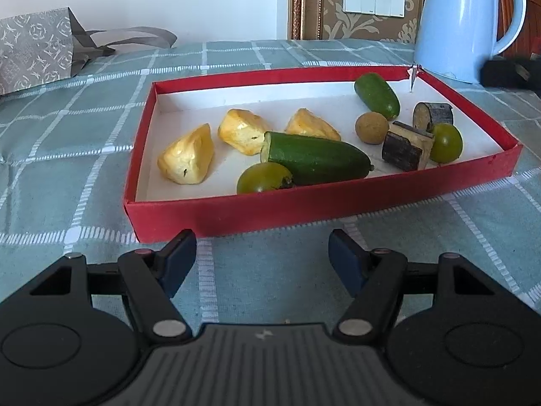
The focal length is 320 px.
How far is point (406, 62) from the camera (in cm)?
52.3
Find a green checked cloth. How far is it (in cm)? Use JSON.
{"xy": [34, 182], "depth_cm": 22.3}
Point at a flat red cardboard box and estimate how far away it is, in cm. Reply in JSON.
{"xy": [308, 205], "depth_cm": 18.2}
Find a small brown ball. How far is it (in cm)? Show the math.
Position in the image: (371, 128)
Opposite edges: (364, 143), (377, 112)
Span in pixels = sqrt((377 - 364)^2 + (143 - 112)^2) = 34 px
True span: about 3.0 cm
Depth = focal length * true span / span in pixels = 320 * 3.0 / 34 = 28.2 cm
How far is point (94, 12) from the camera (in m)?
0.64
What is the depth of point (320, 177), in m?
0.20
